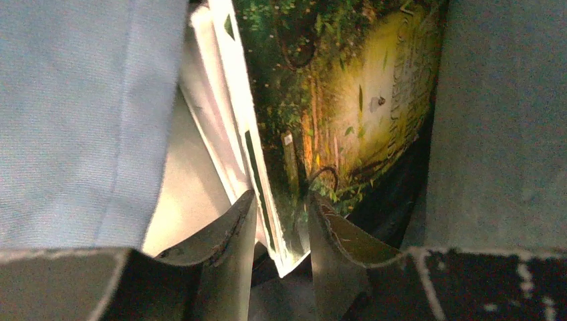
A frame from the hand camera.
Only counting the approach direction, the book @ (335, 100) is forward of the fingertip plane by 3.5 cm.
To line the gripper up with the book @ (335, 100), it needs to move 2.7 cm to the right.
